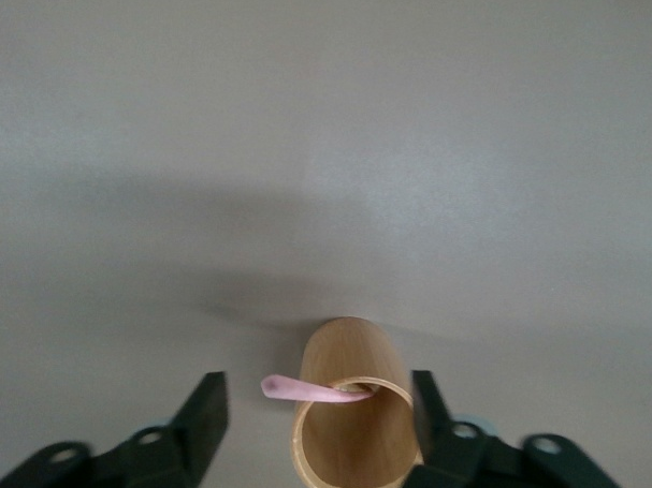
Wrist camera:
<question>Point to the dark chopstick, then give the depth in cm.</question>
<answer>no dark chopstick in view</answer>
<question>Is the orange-brown cup near x=344, y=346 sitting left or right of the fingertips?</question>
<answer>right</answer>
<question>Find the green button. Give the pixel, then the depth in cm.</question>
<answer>not found</answer>
